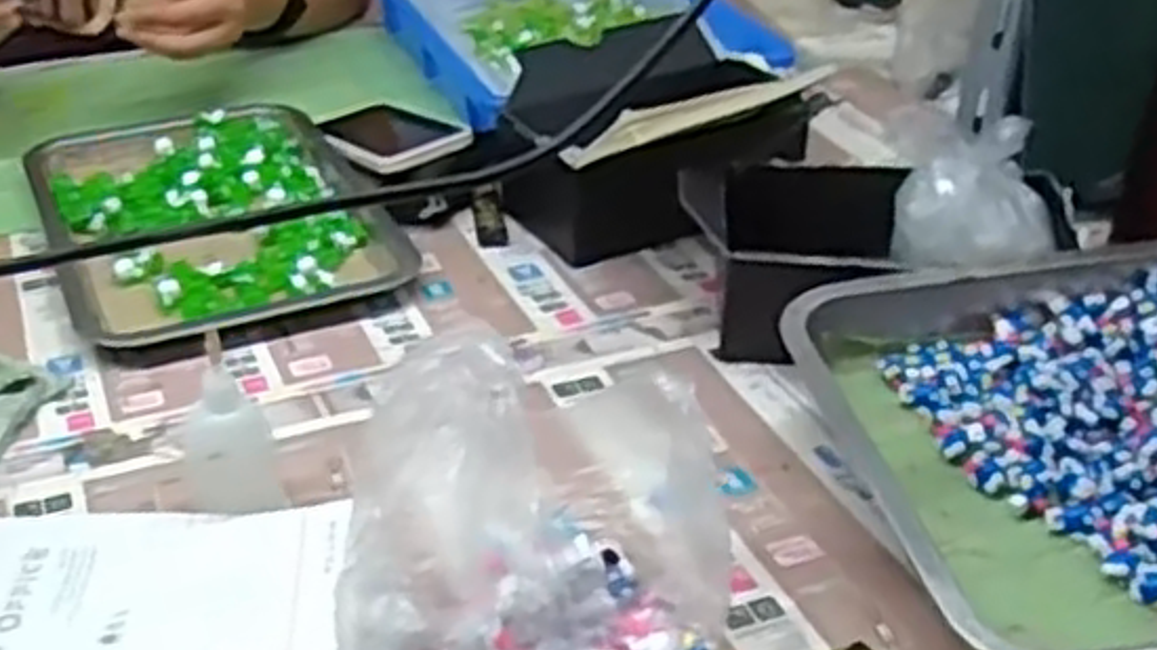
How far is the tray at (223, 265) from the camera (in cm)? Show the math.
Edges: (62, 297), (401, 227)
Real size ≈ 23.5 cm
Apparent size = √((401 − 62)² + (297 − 227)²) = 346 px
Focal length ≈ 1280 px
Distance = focal length × real size ÷ apparent size = 1280 × 23.5 ÷ 346 = 86.9 cm
